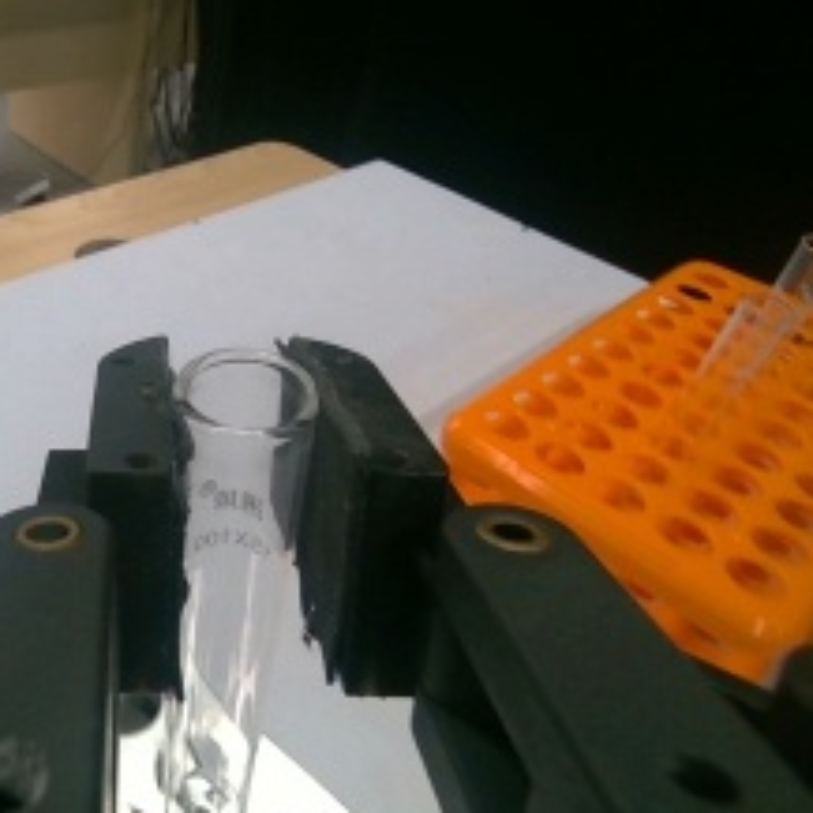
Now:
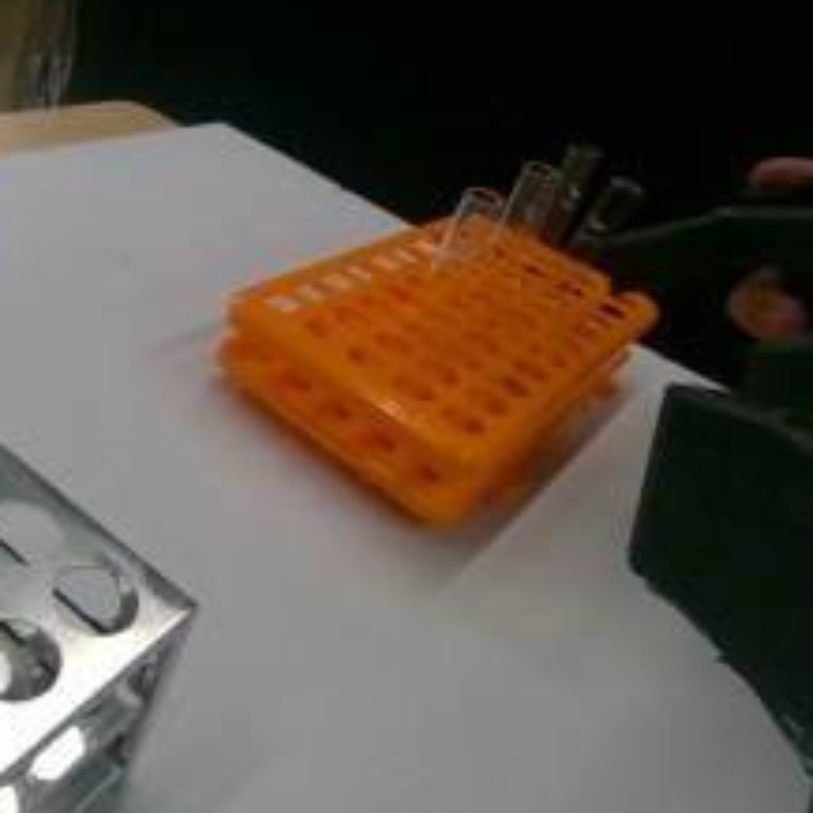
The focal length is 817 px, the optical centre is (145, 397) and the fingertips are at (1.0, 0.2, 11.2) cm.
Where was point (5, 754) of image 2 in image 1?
out of view
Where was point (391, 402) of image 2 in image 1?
[663, 562]
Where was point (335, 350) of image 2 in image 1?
[584, 491]
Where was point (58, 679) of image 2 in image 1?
out of view
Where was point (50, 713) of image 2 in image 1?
out of view
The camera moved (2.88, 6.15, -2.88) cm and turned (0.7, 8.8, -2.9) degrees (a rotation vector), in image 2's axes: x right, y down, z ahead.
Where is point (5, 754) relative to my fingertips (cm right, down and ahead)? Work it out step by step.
Match in image 1: out of view, so can't triangulate
Estimated depth ≈ 14.3 cm
Right of the camera = (x − centre x) × depth / focal length = (5 − 145) × 14.3 / 817 = -2.5 cm
Down from the camera = (y − centre y) × depth / focal length = (754 − 397) × 14.3 / 817 = 6.2 cm
Offset = (right, down, depth) − fingertips = (-2.5, 6.2, 14.3) − (1.0, 0.2, 11.2) = (-3.5, 6.0, 3.1) cm
Is that point where the fingertips would close? no
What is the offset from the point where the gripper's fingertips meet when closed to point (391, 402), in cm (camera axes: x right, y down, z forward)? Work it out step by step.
Match in image 1: (663, 562)
Lens distortion: small
Without the rotation = (663, 562) rotated by (-0.7, -8.8, 2.9) degrees = (494, 580)
Disparity in y = 580 − 402 = 178 px
Pixels from centre = 580 − 397 = 183 px
Depth = (focal length × move down − pixels from centre × move ahead) / disparity = (817 × 6.15 − 183 × (-2.88)) / 178 = (5024.55 − (-527.04)) / 178 = 5551.59 / 178 = 31.2 cm
Right of the camera = (x − centre x) × depth / focal length = (391 − 145) × 31.2 / 817 = 9.4 cm
Down from the camera = (y − centre y) × depth / focal length = (402 − 397) × 31.2 / 817 = 0.2 cm
Offset = (right, down, depth) − fingertips = (9.4, 0.2, 31.2) − (1.0, 0.2, 11.2) = (8.4, 0.0, 20.0) cm
Is that point where the fingertips would close? no
